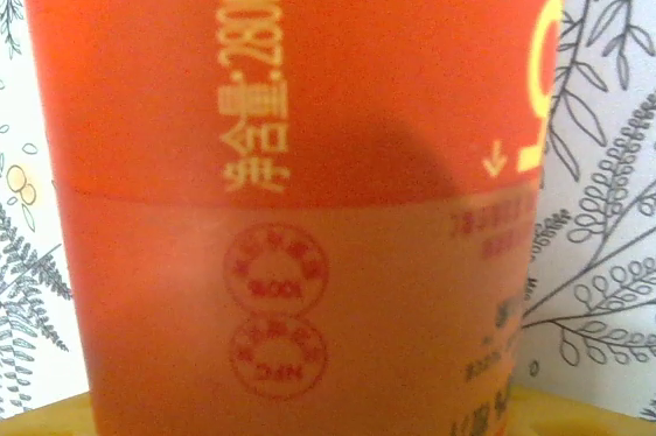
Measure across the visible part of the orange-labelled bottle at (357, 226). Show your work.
True size ≈ 5.9 cm
Edge pixels: (62, 226), (532, 226)
Apparent size = 532 − 62 = 470 px
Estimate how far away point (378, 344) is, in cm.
4.9
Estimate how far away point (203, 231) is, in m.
0.047
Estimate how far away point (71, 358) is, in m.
0.142
